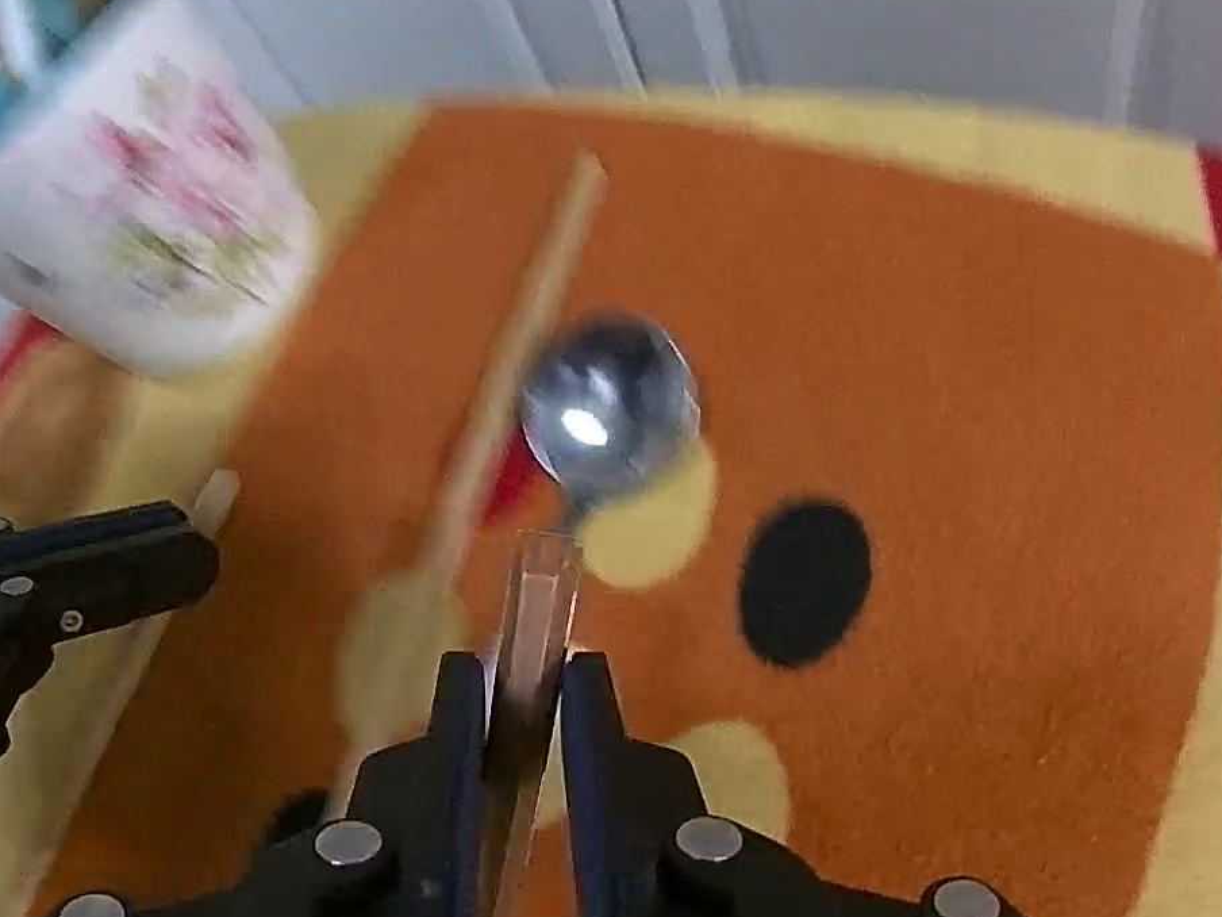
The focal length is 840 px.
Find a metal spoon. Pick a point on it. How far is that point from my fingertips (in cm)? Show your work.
Where the fingertips would meet: pixel (511, 698), depth ≈ 12.9 cm
Metal spoon: pixel (613, 396), depth ≈ 17.6 cm
Forward = object depth − fingertip depth = 17.6 − 12.9 = 4.7 cm
Right of the fingertips ≈ 2.2 cm
Down from the fingertips ≈ -5.2 cm
Total distance = √(forward² + right² + down²) = √(4.7² + 2.2² + (-5.2)²) = 7.3 cm
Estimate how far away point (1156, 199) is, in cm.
16.4
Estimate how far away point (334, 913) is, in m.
0.072
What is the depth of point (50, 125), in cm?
16.9
